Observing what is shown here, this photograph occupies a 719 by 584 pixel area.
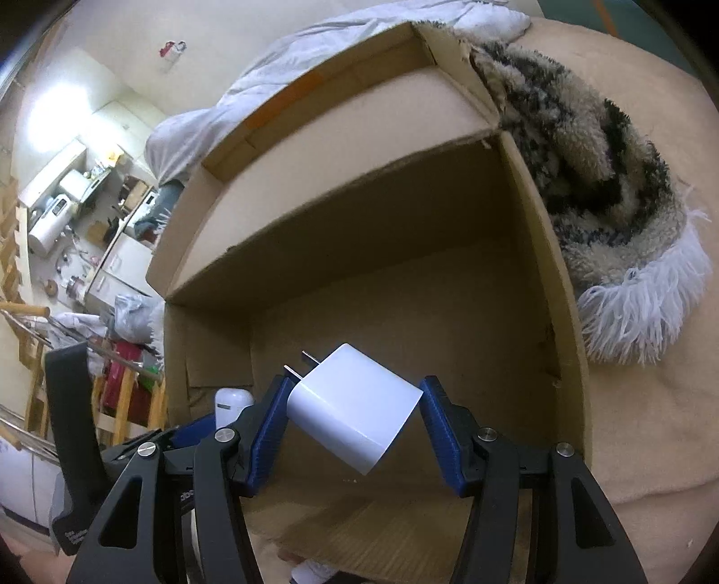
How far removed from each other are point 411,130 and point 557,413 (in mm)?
151

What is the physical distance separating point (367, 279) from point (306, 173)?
0.10 m

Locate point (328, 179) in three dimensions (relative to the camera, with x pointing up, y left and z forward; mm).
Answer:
(65, 14, 125)

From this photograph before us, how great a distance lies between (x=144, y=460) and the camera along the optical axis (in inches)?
2.10

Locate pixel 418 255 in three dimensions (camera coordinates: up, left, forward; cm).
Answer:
(4.0, -4.4, 19.4)

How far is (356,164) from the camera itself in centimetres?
11.7

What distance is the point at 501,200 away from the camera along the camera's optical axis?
0.12 m

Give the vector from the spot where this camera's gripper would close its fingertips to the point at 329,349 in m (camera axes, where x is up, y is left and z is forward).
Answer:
(0.004, 0.025, 0.102)

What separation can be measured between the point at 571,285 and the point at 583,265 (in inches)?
3.95

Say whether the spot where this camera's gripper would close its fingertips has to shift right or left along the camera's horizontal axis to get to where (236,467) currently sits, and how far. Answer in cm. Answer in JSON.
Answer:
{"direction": "left", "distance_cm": 3.5}

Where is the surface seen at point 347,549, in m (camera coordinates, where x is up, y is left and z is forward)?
(-0.128, 0.005, 0.107)

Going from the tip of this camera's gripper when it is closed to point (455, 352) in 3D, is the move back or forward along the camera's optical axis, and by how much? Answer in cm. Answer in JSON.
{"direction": "forward", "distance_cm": 4.8}

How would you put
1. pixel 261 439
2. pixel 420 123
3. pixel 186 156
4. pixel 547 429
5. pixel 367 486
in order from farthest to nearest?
pixel 186 156, pixel 367 486, pixel 547 429, pixel 420 123, pixel 261 439

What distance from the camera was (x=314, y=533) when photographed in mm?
126

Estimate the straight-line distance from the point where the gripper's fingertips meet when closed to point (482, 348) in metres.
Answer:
0.09

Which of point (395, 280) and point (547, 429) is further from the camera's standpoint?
point (395, 280)

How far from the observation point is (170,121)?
40.7 cm

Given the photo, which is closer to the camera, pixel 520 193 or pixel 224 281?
pixel 520 193

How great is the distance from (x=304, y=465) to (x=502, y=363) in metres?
0.19

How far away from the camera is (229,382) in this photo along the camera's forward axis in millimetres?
251

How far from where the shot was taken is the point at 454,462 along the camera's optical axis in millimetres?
68

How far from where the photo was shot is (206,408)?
22.1cm

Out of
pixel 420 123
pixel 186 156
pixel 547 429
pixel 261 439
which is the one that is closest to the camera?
pixel 261 439

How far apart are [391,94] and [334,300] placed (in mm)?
172

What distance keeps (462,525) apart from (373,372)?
107mm

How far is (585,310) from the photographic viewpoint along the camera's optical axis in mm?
125
